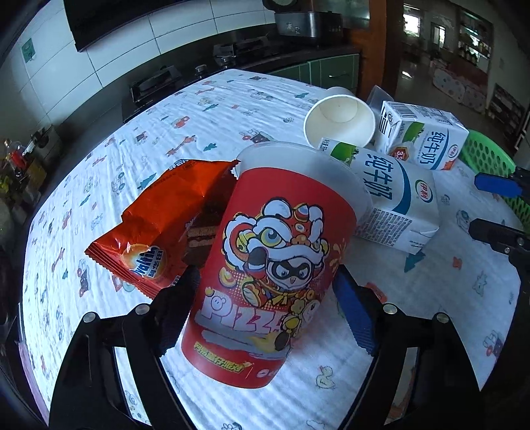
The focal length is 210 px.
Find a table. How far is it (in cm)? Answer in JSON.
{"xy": [205, 109], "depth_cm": 33.0}
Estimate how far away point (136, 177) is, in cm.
24.8
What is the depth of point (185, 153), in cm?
25.5
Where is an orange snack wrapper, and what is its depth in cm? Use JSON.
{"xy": [156, 228], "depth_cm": 9.3}
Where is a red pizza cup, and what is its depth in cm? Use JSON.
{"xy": [275, 258], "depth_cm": 8.1}
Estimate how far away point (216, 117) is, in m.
0.304
